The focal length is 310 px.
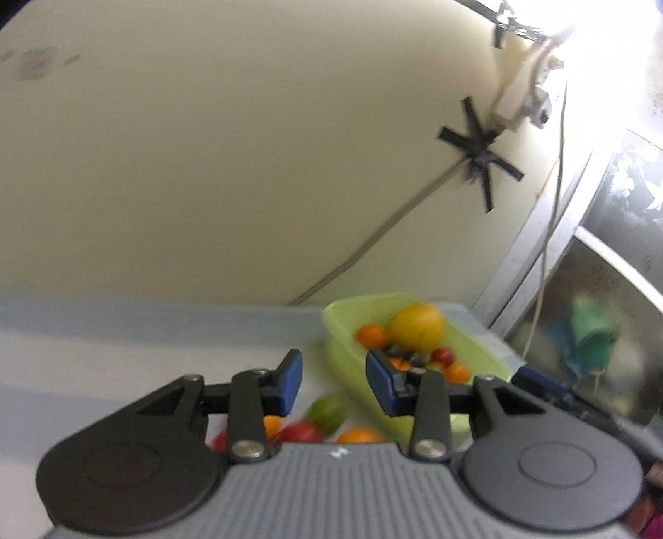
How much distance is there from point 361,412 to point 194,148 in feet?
0.847

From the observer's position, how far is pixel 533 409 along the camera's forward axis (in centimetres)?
6.8

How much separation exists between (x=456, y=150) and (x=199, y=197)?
294mm

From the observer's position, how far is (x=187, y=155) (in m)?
0.209

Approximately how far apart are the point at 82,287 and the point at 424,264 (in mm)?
432

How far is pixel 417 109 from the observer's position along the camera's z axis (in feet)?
0.906

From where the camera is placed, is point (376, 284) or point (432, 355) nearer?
point (432, 355)

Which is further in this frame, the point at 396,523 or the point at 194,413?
the point at 194,413

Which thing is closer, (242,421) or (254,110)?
(242,421)

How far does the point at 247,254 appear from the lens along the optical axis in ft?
0.966

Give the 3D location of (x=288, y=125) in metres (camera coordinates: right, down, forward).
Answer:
(-0.042, -0.134, 0.234)

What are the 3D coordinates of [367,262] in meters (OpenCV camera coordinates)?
(0.036, -0.027, 0.383)

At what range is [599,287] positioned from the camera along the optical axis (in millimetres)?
429

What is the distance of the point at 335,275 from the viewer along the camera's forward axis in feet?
1.213

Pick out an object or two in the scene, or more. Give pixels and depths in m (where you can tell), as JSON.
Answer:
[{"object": "big yellow-orange fruit", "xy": [417, 326], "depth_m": 0.315}, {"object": "red tomato", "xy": [444, 354], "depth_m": 0.327}, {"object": "power strip", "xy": [522, 95], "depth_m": 0.268}, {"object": "light green bowl", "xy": [344, 319]}]

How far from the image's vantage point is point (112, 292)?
0.237m

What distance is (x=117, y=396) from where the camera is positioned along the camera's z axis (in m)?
0.166

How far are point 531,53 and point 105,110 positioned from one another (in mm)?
460
